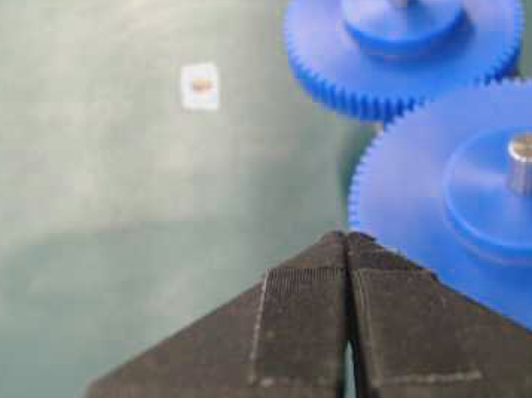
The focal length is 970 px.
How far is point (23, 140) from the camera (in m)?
0.43
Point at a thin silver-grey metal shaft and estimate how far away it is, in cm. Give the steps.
Position in the image: (525, 147)
Endpoints: (525, 195), (528, 133)
Span in the image = √((528 - 525)² + (195 - 133)²) = 62 px
Real span ≈ 2.0 cm
Depth = focal length × real span / span in the image = 970 × 2.0 / 62 = 31.3 cm
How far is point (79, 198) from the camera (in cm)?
41.1
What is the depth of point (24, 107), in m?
0.45
